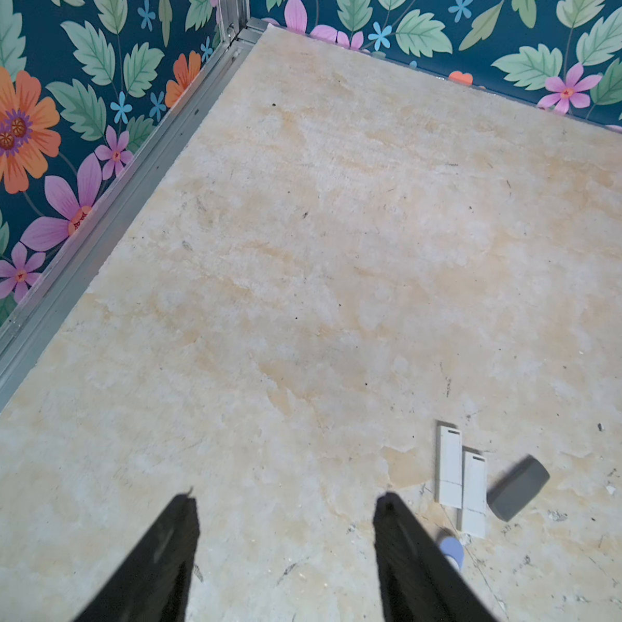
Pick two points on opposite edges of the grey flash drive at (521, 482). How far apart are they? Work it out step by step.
Real span ~ 5.5 cm
Endpoints: (493, 511), (541, 463)
Span in pixels = sqrt((541 - 493)**2 + (511 - 463)**2) = 68 px
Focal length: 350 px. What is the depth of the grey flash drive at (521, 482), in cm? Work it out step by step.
Distance = focal length * real span / span in pixels = 350 * 5.5 / 68 = 28.3 cm
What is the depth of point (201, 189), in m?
0.379
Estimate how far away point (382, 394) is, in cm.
30.0
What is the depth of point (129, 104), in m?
0.404
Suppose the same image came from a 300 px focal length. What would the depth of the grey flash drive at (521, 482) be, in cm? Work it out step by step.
Distance = focal length * real span / span in pixels = 300 * 5.5 / 68 = 24.3 cm
